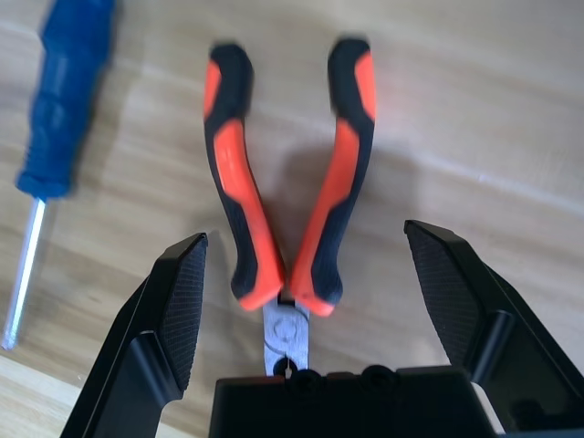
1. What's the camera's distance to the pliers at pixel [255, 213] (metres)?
0.125 metres
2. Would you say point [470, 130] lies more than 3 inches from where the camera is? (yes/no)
yes
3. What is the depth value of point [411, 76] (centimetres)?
13.9 centimetres
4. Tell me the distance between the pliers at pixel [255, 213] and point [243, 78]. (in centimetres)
4.8 centimetres
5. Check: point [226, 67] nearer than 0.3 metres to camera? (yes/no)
yes
